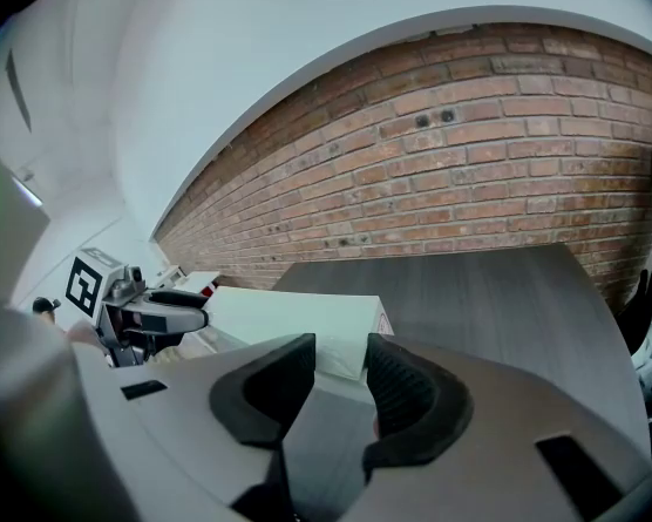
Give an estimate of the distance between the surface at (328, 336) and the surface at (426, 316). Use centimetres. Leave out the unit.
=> 42.0
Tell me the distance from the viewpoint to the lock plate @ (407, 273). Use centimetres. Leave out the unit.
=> no lock plate in view
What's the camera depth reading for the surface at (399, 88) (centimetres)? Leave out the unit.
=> 32.7
